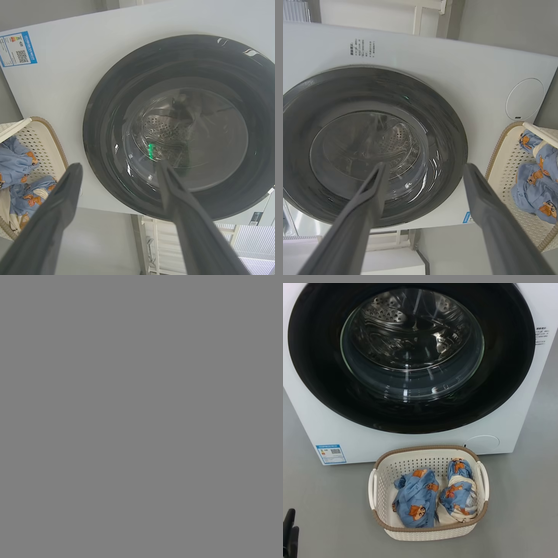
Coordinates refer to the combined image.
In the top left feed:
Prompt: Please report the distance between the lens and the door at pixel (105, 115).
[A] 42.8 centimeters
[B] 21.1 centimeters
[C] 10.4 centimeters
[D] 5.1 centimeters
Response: A

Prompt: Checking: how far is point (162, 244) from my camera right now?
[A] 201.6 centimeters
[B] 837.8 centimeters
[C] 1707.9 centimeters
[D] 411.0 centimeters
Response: A

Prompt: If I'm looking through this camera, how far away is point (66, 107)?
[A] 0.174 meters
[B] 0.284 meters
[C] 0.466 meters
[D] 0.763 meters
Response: C

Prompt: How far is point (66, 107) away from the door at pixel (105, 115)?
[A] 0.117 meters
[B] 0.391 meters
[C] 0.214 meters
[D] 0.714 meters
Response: A

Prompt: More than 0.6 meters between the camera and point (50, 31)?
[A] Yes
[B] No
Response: B

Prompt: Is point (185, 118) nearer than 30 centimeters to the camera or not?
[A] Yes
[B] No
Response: B

